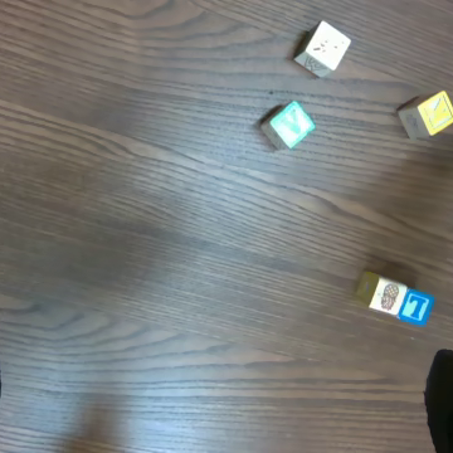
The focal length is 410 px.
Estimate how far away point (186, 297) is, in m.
0.380
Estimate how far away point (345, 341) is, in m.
0.410
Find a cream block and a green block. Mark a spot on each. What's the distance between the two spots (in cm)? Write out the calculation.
Cream block: at (321, 49), depth ~ 33.7 cm
Green block: at (290, 125), depth ~ 34.1 cm
Offset across the image ~ 6.7 cm
Depth offset = 34.1 - 33.7 = 0.4 cm
Total distance = sqrt(offset across the image**2 + depth offset**2) = sqrt(6.7**2 + 0.4**2) = 6.7 cm
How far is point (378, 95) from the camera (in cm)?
38.0
